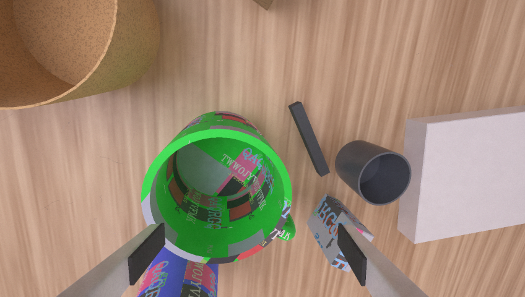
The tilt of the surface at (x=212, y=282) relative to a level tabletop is 90°.
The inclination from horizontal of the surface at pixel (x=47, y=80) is 86°.
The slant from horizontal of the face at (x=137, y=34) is 87°.
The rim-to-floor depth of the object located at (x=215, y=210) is 81 millimeters.
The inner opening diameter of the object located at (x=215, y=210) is 76 millimeters.
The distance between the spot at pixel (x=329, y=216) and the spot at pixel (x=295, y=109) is 105 millimeters.
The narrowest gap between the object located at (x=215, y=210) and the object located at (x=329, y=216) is 42 millimeters.
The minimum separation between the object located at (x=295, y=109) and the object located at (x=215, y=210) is 33 millimeters.
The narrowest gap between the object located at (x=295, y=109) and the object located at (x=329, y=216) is 26 millimeters.
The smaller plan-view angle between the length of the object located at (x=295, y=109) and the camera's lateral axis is 65°.
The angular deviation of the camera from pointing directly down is 18°.
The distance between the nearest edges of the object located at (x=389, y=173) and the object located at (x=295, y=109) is 10 millimeters.
